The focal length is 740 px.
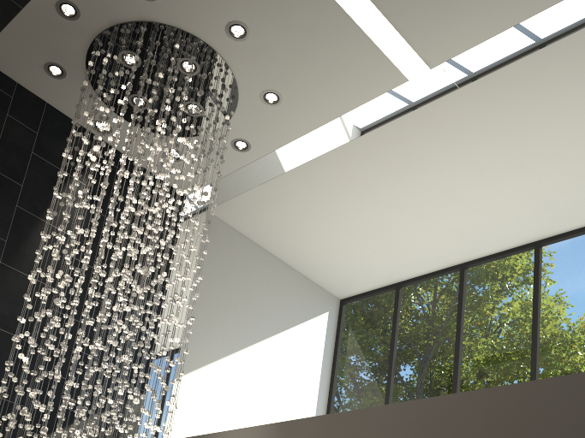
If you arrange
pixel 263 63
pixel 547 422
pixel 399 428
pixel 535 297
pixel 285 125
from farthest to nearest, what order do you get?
pixel 535 297, pixel 285 125, pixel 263 63, pixel 399 428, pixel 547 422

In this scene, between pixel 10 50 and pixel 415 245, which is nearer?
pixel 10 50

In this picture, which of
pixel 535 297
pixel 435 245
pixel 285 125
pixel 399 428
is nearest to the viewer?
pixel 399 428

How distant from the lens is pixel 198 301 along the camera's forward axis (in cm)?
777

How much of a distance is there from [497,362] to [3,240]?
486 cm

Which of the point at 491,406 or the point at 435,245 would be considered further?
the point at 435,245

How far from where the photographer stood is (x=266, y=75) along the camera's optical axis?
6561 millimetres

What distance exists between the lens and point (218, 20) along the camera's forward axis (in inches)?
243

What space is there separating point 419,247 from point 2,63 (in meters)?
4.47

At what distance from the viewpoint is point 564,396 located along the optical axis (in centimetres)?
434

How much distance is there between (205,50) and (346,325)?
4.13 metres

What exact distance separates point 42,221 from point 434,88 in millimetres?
3511

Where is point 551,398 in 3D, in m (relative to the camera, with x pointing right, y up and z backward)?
(1.57, -1.06, -4.39)

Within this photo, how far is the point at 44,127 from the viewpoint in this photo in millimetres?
7060

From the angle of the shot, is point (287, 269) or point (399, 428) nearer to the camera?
point (399, 428)

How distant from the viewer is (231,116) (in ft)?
23.0

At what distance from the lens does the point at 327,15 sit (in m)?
6.00

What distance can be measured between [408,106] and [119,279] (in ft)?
9.94

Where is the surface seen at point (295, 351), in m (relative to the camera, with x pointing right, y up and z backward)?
(0.05, -1.53, -8.66)

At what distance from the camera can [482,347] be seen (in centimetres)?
774

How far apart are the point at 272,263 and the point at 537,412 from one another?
480 cm

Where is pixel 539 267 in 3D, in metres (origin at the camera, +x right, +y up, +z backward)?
(2.53, -0.50, -7.78)

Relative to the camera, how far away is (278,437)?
5.79 metres
